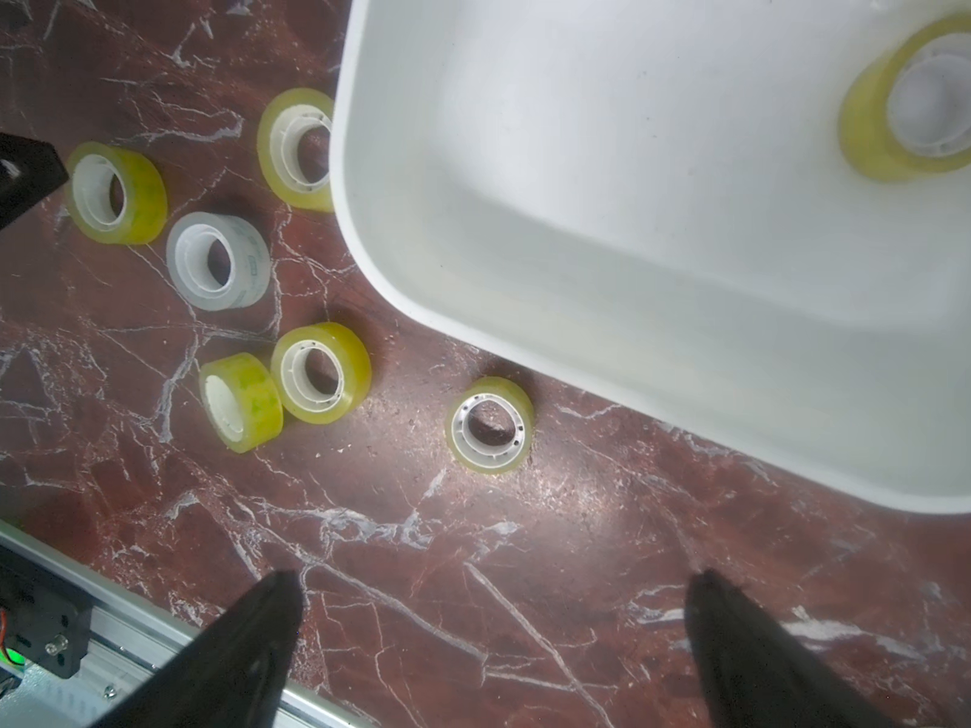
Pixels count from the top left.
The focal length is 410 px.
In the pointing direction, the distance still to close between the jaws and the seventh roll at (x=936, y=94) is 4.4 in.
